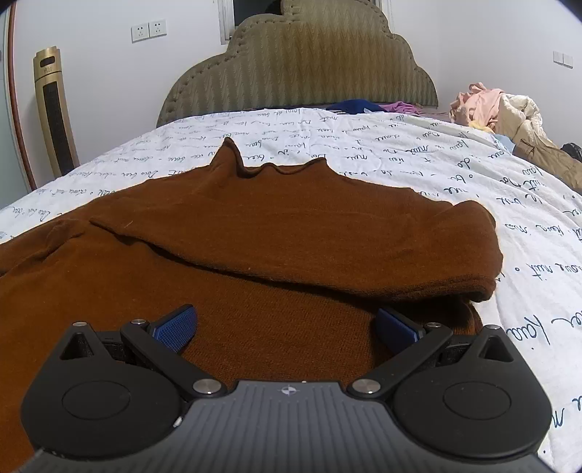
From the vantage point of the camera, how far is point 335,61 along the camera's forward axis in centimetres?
132.2

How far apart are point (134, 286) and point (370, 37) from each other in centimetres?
190.5

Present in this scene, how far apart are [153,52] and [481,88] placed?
1523mm

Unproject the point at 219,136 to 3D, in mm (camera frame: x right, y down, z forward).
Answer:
(-146, -232, 540)

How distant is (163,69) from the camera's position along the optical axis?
1.001 meters

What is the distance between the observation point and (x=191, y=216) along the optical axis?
0.240m

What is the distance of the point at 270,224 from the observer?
226mm

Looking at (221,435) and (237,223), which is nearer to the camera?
(221,435)

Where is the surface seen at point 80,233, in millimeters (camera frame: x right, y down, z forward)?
(-227, -12, 234)

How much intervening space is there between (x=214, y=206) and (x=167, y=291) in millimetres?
110

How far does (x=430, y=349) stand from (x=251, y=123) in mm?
663

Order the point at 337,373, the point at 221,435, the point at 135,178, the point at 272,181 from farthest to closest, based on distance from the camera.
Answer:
the point at 135,178, the point at 272,181, the point at 337,373, the point at 221,435

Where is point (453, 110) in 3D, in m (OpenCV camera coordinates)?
(0.764, -0.618, 0.969)

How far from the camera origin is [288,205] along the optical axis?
26.2 cm

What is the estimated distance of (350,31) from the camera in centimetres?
125.0

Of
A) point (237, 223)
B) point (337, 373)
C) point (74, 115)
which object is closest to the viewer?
point (337, 373)

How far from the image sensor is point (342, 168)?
358mm

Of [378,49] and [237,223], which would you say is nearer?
[237,223]

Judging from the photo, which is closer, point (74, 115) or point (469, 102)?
point (469, 102)

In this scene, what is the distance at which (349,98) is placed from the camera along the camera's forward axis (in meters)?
1.489

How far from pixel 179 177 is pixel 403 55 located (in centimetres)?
199.4

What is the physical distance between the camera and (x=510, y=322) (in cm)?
13.1

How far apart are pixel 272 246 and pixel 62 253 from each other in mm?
218
